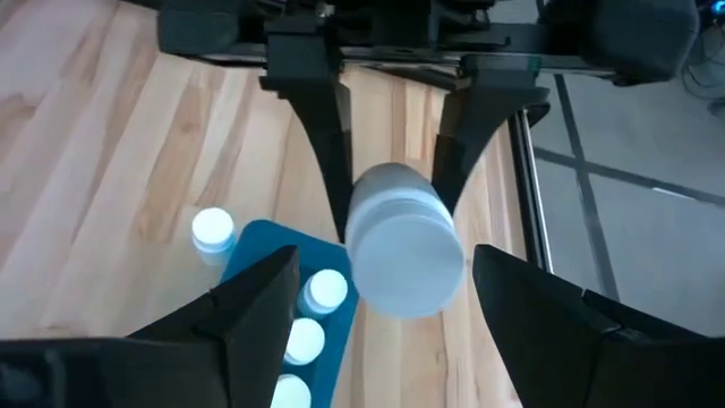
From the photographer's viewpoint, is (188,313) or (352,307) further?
(352,307)

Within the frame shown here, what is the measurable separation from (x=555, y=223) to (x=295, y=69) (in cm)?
190.5

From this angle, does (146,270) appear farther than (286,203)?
No

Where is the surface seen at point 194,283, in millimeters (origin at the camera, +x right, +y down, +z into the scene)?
(-173, 86, 381)

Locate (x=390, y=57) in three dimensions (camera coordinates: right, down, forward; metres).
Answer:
(0.012, -0.059, 0.151)

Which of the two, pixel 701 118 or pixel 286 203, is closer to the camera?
pixel 286 203

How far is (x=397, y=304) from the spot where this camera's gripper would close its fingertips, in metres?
0.020

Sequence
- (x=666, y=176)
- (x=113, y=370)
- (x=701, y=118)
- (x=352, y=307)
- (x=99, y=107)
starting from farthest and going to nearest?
1. (x=701, y=118)
2. (x=666, y=176)
3. (x=99, y=107)
4. (x=352, y=307)
5. (x=113, y=370)

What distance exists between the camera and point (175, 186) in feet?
1.367

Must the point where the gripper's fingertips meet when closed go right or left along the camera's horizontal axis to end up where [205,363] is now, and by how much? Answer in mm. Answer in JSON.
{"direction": "left", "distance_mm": 34}

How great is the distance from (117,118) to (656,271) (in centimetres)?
230.9

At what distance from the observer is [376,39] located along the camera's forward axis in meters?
0.133

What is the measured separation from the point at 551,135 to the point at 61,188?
2.173 metres

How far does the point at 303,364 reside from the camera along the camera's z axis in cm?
32.2

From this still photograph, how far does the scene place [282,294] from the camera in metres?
0.088

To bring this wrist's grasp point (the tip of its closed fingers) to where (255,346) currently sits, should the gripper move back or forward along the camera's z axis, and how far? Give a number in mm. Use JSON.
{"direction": "back", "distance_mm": 36}

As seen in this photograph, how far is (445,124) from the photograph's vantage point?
6.47 inches

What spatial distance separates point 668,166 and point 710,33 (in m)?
1.495

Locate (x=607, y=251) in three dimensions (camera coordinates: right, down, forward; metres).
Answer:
(1.219, 0.245, 1.793)

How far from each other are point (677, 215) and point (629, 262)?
575mm

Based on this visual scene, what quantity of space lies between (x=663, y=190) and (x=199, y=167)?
2.570 m

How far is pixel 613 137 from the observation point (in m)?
2.181

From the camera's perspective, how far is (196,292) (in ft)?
1.240

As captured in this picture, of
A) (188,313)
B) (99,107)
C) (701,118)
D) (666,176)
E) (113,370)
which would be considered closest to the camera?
(113,370)

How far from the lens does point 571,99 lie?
2224 millimetres

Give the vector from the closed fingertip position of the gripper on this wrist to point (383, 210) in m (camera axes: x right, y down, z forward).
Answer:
(-0.003, -0.016, 0.014)

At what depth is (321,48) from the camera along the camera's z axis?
13.5cm
